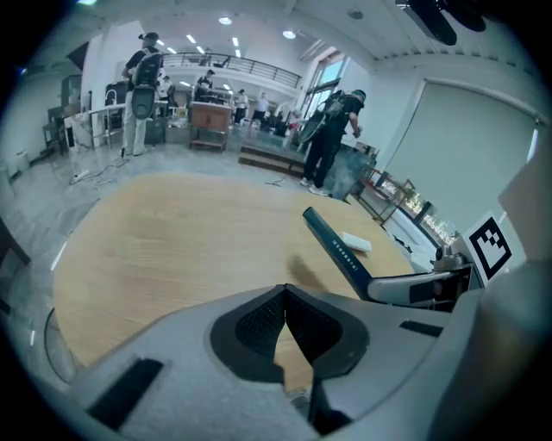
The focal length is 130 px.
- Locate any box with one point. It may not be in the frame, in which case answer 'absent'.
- (341,252)
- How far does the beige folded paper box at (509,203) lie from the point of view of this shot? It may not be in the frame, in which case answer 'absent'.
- absent
